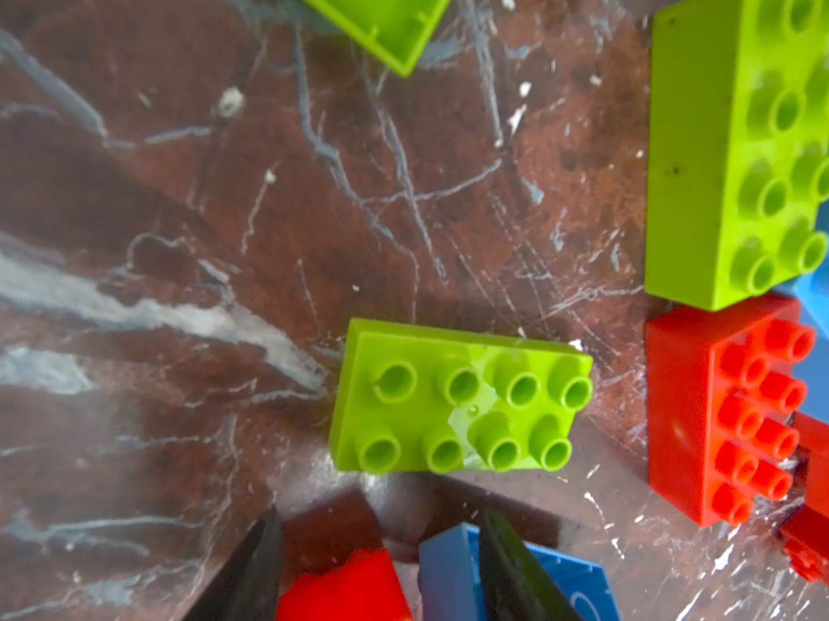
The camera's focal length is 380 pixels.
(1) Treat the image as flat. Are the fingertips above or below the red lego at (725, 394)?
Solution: In the image, the fingertips are below the red lego at (725, 394).
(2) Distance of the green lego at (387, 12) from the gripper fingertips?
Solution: It measures 10.2 cm.
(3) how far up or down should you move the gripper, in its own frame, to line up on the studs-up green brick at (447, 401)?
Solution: It's 3.5 cm up.
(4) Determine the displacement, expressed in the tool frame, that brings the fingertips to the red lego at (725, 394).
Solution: In gripper coordinates, the offset from the fingertips to the red lego at (725, 394) is 9.8 cm right, 2.1 cm up and 2.5 cm forward.
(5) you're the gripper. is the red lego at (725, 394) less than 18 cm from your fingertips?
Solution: yep
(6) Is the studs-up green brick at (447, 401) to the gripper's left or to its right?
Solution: Right!
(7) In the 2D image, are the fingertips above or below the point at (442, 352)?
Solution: The fingertips appear below the point at (442, 352) in the 2D image.
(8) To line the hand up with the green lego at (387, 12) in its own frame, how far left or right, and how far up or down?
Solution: Move the gripper 0.1 cm right and 10.1 cm up.
